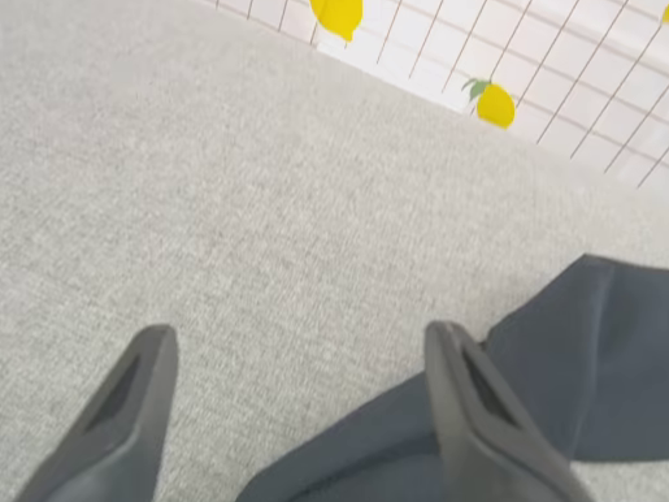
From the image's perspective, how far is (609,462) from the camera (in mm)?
223

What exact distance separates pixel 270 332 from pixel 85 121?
0.456 feet

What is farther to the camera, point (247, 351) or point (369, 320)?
point (369, 320)

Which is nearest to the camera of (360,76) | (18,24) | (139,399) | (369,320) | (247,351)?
(139,399)

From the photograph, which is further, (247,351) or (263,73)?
(263,73)

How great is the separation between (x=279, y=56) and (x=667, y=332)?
0.820 ft

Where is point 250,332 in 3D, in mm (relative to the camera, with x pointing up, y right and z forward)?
(-28, -29, 217)

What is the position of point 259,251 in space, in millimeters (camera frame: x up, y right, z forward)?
(0, -30, 249)

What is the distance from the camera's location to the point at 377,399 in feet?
0.643

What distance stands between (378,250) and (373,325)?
44mm

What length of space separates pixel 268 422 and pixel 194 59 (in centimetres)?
23.0

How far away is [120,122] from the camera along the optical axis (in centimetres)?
28.8

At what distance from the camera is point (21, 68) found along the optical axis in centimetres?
30.3

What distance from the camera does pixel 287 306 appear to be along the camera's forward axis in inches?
9.10

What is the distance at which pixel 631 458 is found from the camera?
0.226 metres

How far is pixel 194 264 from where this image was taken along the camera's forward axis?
234 millimetres

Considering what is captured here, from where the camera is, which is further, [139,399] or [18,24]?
[18,24]

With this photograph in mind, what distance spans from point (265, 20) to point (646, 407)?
786mm

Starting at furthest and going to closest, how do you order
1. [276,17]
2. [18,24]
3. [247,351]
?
[276,17] > [18,24] > [247,351]

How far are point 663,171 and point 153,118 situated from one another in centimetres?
75.6

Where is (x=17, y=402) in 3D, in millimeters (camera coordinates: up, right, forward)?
(-43, -90, 172)

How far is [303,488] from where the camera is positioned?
170mm

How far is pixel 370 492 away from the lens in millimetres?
168
